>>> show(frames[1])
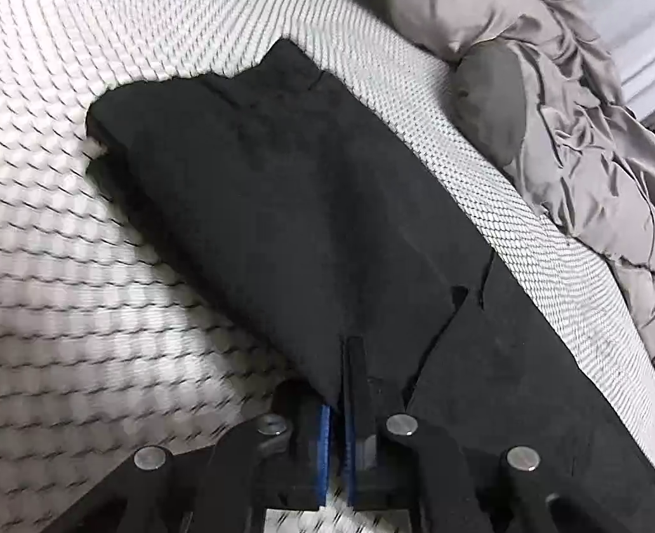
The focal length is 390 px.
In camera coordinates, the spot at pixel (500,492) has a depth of 62 mm.
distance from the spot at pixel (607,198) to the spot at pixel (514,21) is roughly 318 mm
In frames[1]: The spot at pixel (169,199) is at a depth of 116 mm.
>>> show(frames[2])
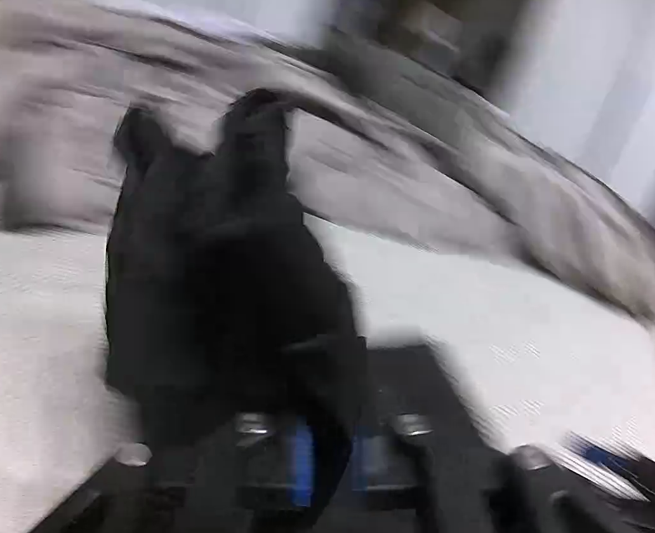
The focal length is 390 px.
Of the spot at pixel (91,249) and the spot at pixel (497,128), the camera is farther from the spot at pixel (497,128).
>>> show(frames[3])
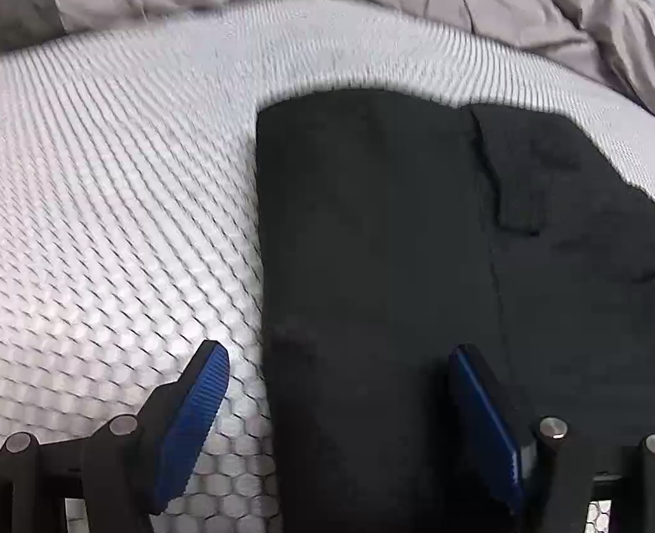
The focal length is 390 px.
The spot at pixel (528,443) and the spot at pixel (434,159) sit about 167 mm from each other.
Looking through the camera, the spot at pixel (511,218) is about 196 mm away.
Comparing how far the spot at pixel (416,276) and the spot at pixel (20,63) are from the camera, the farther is the spot at pixel (20,63).
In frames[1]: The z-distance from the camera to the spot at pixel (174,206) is 116 mm.
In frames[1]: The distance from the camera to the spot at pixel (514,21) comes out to 464 mm.
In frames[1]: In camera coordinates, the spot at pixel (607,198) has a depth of 519 mm.
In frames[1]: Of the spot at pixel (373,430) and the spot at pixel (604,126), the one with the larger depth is the spot at pixel (604,126).
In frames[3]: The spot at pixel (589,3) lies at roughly 450 mm from the camera.
